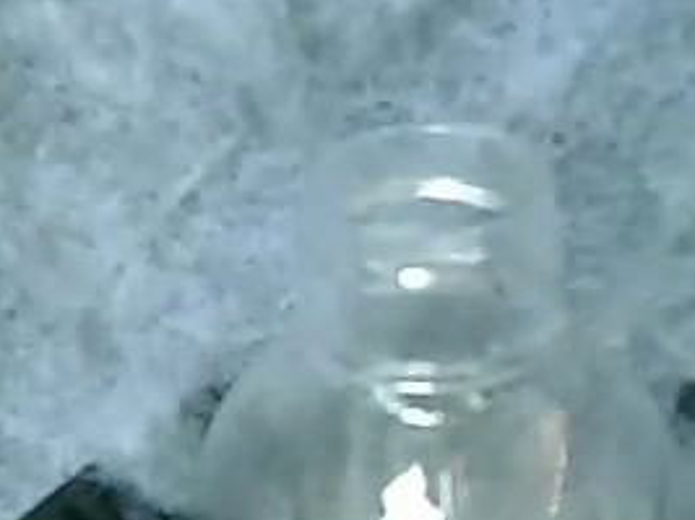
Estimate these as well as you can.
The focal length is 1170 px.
[request] Along the viewing direction, how far away is the point at (472, 214), in mm? Return JSON.
[reply] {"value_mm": 103}
[request] Between the point at (472, 214) and the point at (670, 295), what's the distance, in mm? Return JSON.
[reply] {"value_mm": 22}
[request] Along the viewing direction, how far away is the point at (579, 399), in mm? Return JSON.
[reply] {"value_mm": 107}
[request] What's the distance to the point at (269, 297) from the camera position, in mm? Return JSON.
[reply] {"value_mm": 110}
[request] So how far away from us is the point at (680, 406) in this picture, in mm? Return JSON.
[reply] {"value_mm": 115}
[request] Estimate the distance that separates the point at (579, 399) and the point at (287, 230). Measure in mm. Return JSON.
[reply] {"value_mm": 31}
[request] Estimate the distance between the camera and the point at (670, 295). Measure in mm. Return JSON.
[reply] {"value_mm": 111}
